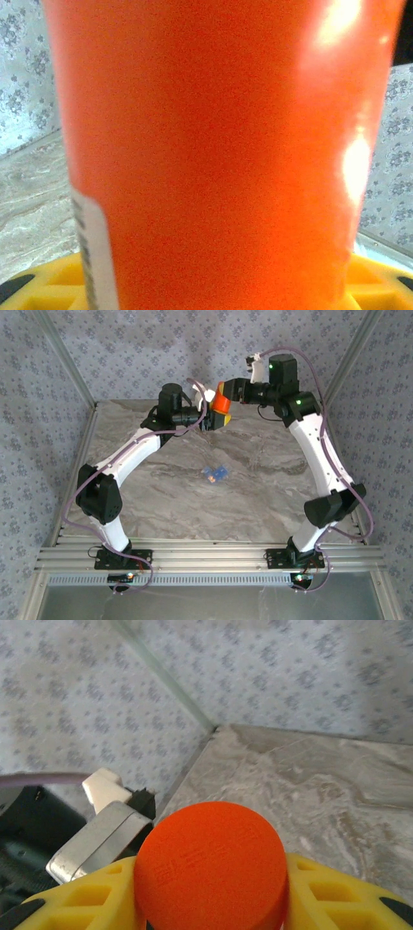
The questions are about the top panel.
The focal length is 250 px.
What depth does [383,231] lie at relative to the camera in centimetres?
70.6

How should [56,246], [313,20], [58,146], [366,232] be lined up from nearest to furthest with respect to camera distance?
[313,20] → [56,246] → [58,146] → [366,232]

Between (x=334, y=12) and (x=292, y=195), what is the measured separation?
0.098 feet

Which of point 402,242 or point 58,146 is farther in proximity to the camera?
point 402,242

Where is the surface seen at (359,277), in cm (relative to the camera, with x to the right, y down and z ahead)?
(4.0, 3.2, 6.7)

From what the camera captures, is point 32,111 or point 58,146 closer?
point 32,111

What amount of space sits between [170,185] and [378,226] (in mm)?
841

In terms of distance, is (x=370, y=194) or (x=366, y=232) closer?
(x=370, y=194)

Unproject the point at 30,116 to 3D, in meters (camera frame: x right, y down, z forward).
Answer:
(-0.372, -0.081, 0.521)

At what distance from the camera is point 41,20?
0.448m

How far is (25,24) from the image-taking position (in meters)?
0.424

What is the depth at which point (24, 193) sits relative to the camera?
443 mm

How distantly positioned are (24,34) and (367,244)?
90.2cm

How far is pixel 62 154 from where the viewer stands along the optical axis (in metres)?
0.542

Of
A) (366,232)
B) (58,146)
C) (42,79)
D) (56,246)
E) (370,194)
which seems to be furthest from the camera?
(366,232)

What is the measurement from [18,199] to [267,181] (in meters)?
0.519

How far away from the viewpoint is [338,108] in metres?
0.042

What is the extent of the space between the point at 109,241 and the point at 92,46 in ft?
0.113

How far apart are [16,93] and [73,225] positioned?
26.7 centimetres

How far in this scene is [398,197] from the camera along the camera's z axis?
0.645 metres

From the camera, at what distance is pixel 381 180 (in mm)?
638

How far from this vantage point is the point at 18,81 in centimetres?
45.8

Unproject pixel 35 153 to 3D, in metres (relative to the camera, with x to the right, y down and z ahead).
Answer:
(-0.359, -0.003, 0.518)
